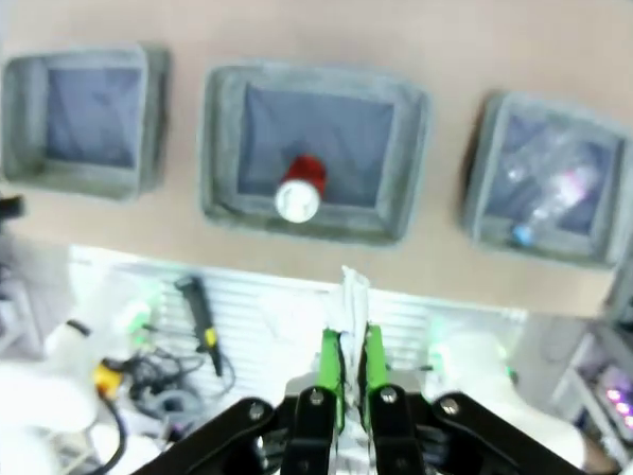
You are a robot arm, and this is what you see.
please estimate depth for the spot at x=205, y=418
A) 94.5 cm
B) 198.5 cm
A
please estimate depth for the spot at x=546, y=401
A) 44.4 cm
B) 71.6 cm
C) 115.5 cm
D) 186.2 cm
D
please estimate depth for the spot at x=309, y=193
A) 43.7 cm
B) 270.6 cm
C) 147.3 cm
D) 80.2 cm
A
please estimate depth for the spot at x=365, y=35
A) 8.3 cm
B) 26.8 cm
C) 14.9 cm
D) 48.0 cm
D
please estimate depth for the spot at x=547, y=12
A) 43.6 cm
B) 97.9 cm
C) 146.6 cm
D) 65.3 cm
A
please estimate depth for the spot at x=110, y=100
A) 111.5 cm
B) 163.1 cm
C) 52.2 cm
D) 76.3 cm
C
